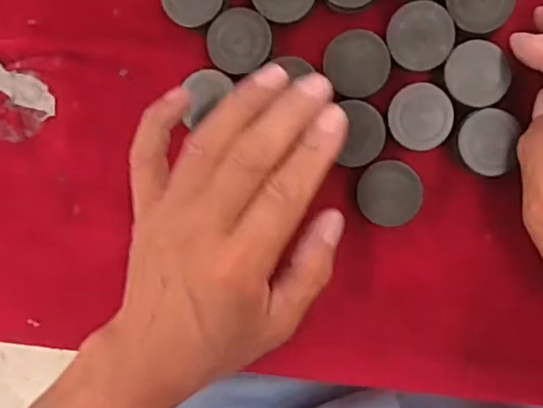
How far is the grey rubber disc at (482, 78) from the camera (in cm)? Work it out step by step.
Edge pixels: (442, 74), (512, 74)
Physical span: about 3.4 cm
Span in pixels = 512 - 442 = 70 px
Focal length: about 610 px
Distance from the camera = focal length * physical span / span in pixels = 610 * 3.4 / 70 = 29.6 cm
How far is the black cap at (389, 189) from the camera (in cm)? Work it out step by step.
Edge pixels: (389, 160), (389, 228)
Physical span: about 3.4 cm
Span in pixels = 228 - 160 = 68 px
Distance from the camera = focal length * physical span / span in pixels = 610 * 3.4 / 68 = 30.5 cm
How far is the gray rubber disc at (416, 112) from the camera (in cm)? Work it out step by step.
Edge pixels: (420, 82), (420, 151)
Physical span: about 3.4 cm
Span in pixels = 151 - 82 = 69 px
Distance from the camera = focal length * physical span / span in pixels = 610 * 3.4 / 69 = 30.1 cm
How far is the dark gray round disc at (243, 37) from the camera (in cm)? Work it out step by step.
Edge pixels: (239, 6), (239, 76)
Physical span: about 3.5 cm
Span in pixels = 76 - 6 = 70 px
Distance from the camera = focal length * physical span / span in pixels = 610 * 3.5 / 70 = 30.5 cm
